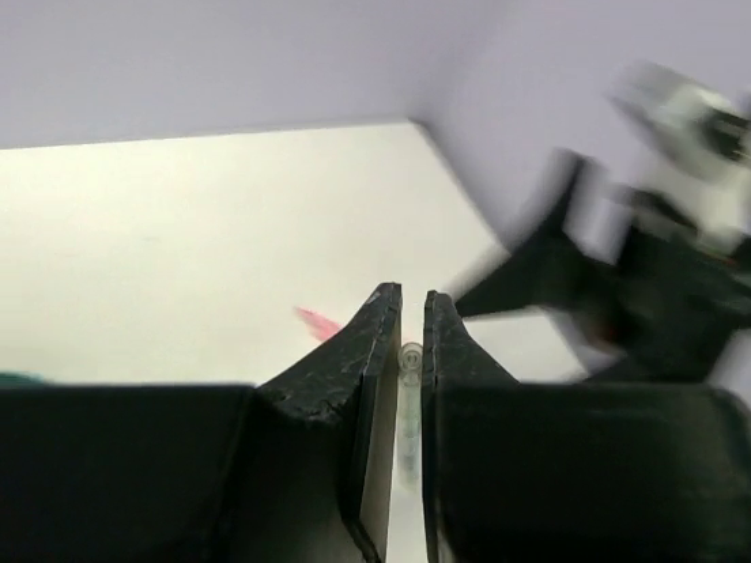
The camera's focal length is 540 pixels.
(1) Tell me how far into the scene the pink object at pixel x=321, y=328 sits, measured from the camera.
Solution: 64.4cm
